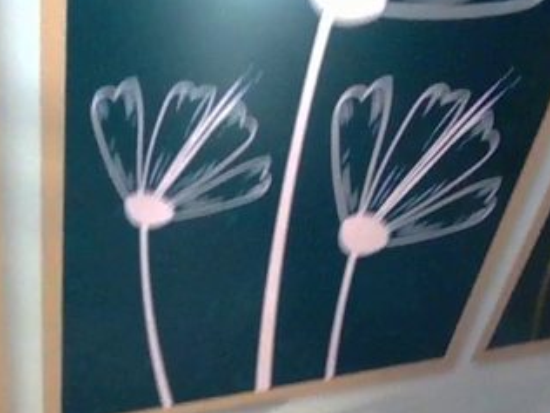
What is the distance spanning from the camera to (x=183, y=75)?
0.344 meters

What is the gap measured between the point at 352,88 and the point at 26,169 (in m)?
0.179

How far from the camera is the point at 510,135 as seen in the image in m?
0.455

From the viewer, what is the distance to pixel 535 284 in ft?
1.839

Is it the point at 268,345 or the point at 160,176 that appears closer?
the point at 160,176

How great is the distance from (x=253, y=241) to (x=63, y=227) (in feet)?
0.376

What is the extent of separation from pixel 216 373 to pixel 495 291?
230 millimetres

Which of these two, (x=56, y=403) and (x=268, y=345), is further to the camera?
(x=268, y=345)

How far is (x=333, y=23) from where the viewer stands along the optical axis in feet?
1.182

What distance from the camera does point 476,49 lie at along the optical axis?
40.6cm

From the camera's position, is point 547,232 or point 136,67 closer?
point 136,67

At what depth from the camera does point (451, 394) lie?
23.69 inches

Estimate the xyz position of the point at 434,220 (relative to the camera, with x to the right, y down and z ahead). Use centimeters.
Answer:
(10.8, 1.0, 47.3)

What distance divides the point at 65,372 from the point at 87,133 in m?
0.164

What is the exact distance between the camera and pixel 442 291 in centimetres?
51.9

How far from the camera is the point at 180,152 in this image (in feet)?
1.204

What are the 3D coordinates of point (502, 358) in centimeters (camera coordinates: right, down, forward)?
(19.8, 13.2, 60.2)

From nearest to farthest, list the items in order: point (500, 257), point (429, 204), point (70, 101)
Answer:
point (70, 101)
point (429, 204)
point (500, 257)

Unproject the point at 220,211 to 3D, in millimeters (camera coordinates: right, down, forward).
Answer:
(-32, 3, 399)

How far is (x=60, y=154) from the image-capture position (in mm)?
341

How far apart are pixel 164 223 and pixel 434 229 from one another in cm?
19.4

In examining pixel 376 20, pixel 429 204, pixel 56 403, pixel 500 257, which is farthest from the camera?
pixel 500 257

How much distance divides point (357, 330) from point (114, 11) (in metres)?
0.296
